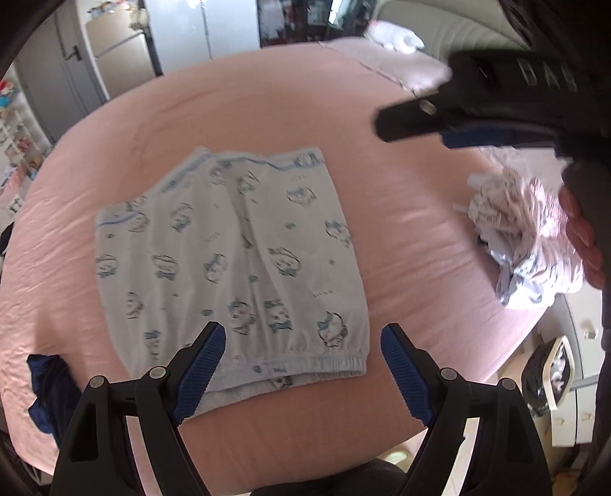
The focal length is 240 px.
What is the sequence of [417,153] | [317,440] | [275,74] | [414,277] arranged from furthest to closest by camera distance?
[275,74]
[417,153]
[414,277]
[317,440]

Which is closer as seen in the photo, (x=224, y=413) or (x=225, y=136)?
(x=224, y=413)

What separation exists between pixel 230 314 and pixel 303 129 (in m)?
0.358

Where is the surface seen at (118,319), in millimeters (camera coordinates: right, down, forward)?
(-232, 72, 221)

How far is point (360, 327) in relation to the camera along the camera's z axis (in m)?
0.232

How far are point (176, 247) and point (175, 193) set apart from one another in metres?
0.102

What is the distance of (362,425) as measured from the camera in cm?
19.5

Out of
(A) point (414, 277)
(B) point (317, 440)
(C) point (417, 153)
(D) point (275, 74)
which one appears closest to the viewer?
(B) point (317, 440)

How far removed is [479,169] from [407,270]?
0.331 meters

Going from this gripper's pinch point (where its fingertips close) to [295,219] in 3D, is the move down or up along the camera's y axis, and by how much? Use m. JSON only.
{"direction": "up", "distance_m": 0.089}

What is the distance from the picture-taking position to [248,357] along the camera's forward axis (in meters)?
0.213

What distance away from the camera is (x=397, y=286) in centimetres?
26.4

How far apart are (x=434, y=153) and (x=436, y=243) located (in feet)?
0.729

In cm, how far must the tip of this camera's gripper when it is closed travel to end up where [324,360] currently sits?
10.6

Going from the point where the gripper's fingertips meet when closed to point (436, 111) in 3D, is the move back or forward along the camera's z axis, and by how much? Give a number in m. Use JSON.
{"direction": "back", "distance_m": 0.056}

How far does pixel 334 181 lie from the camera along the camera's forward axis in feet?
1.109

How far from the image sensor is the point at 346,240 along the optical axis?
285mm

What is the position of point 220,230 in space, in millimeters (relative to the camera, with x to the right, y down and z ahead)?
(-104, -40, 279)

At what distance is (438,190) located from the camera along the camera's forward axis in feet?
1.093

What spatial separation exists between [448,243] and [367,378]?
215 millimetres

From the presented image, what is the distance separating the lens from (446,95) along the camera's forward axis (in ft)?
0.216

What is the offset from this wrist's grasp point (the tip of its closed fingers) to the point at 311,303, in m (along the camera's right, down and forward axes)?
(0.009, 0.009, 0.114)

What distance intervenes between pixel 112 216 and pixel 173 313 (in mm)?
237

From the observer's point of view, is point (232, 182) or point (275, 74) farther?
point (275, 74)

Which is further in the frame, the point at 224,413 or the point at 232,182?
the point at 232,182

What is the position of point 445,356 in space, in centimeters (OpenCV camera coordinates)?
(16.5, 11.1, 22.0)

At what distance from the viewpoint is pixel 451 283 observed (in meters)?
0.260
